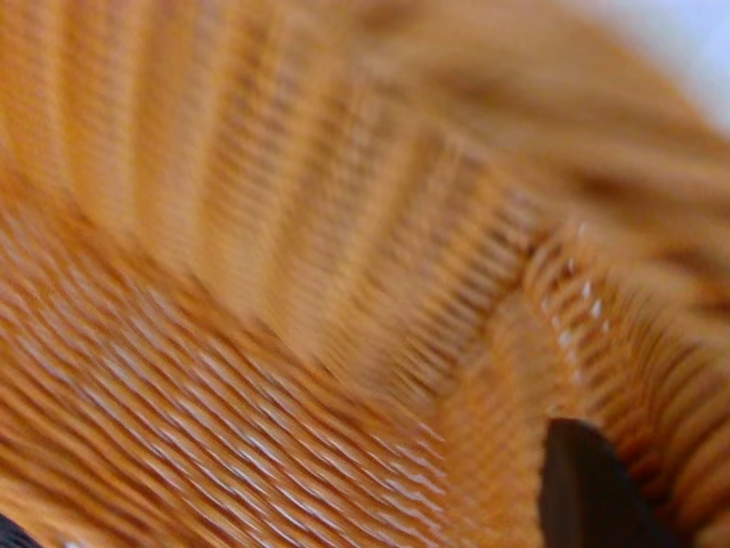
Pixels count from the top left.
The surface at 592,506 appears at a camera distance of 94 millimetres.
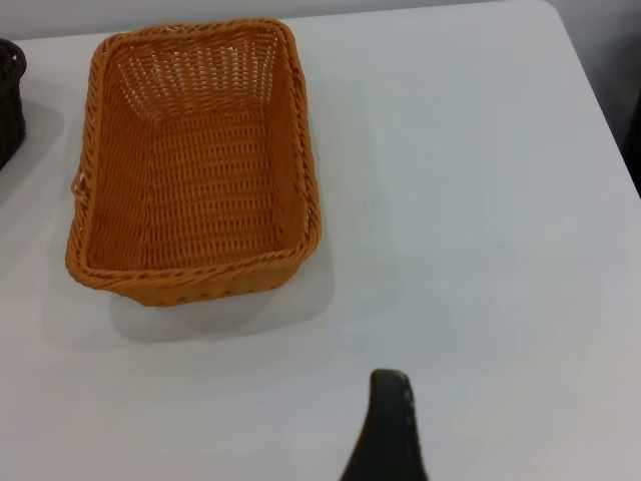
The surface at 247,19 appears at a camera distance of 618 millimetres.
